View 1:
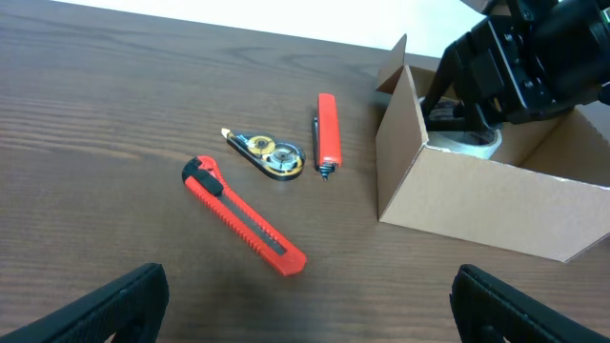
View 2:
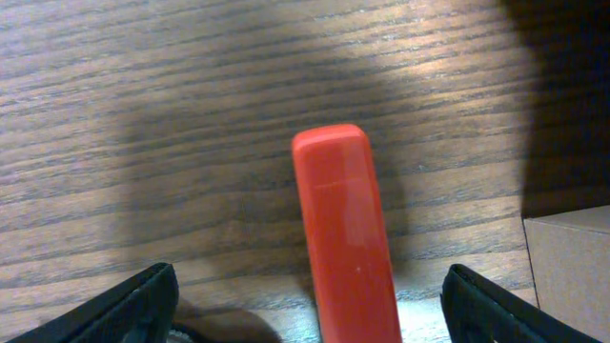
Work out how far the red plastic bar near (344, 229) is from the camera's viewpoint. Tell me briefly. The camera is 7.5 cm from the red plastic bar near (344, 229).
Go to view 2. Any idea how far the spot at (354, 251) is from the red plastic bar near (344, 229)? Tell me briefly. My estimate is 0.6 cm.
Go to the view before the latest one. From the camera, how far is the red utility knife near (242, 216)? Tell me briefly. 26.2 cm, roughly.
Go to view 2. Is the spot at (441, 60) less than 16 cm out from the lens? Yep
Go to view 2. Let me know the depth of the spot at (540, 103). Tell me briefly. Somewhere near 12.0 cm.
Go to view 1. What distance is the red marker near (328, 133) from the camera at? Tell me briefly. Approximately 32.2 cm.
